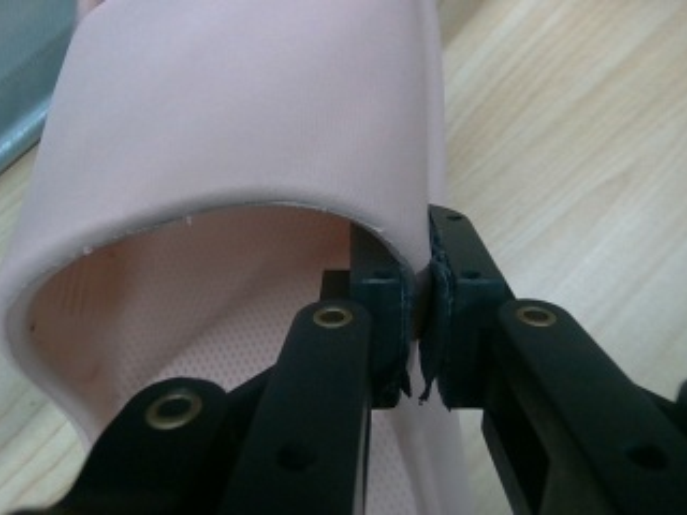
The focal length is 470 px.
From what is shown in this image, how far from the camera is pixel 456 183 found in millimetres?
199

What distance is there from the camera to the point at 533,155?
0.657 feet

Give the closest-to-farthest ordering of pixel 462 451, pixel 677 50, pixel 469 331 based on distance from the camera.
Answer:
pixel 469 331, pixel 462 451, pixel 677 50

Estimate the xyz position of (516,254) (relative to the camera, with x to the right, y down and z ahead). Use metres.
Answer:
(0.074, -0.001, 0.196)

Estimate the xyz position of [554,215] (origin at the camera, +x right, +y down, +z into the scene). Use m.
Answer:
(0.092, -0.018, 0.197)

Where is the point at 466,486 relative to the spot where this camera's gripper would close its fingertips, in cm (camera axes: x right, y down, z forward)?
(3.8, 9.7, 7.7)

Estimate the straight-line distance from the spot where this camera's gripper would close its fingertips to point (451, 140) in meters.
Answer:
0.111

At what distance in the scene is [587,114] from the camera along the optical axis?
7.96 inches

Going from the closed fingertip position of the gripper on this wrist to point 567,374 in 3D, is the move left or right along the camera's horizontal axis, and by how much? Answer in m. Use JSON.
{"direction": "right", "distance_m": 0.019}

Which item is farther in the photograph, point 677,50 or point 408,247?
point 677,50

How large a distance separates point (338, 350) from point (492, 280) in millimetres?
32

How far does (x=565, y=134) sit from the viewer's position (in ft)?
0.661

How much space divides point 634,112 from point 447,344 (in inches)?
7.17

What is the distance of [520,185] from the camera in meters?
0.199

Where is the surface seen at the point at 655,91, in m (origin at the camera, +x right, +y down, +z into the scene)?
(0.143, -0.076, 0.203)

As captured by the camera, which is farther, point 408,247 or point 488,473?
point 488,473

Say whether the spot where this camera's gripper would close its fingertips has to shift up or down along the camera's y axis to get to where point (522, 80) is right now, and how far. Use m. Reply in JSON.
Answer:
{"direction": "up", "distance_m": 0.075}

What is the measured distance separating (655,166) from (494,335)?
0.177 meters

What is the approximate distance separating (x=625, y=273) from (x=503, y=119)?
0.086 m

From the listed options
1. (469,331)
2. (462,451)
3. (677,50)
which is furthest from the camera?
(677,50)

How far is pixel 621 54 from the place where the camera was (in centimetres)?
20.5

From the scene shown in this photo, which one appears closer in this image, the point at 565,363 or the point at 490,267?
the point at 565,363

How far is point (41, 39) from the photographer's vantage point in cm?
20.4

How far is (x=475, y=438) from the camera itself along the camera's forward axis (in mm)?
188

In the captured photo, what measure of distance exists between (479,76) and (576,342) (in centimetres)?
16.7

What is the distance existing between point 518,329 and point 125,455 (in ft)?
0.186

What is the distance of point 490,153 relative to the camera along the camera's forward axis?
20.1 centimetres
